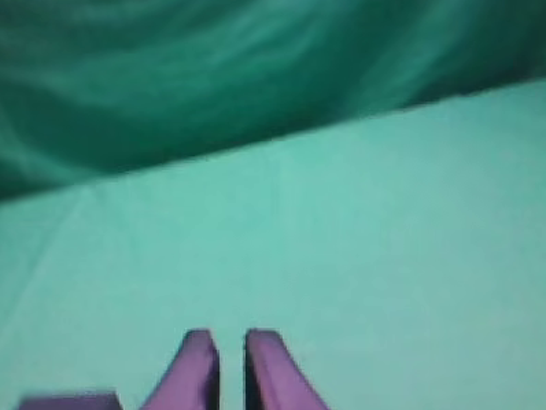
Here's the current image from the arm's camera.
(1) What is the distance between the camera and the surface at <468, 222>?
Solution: 48.3 centimetres
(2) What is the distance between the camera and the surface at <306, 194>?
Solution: 58.3 centimetres
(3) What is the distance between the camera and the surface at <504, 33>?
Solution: 64.5 centimetres
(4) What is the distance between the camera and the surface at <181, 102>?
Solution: 68.5 centimetres
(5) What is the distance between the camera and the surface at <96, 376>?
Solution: 44.0 centimetres
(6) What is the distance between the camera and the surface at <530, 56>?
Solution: 65.6 centimetres
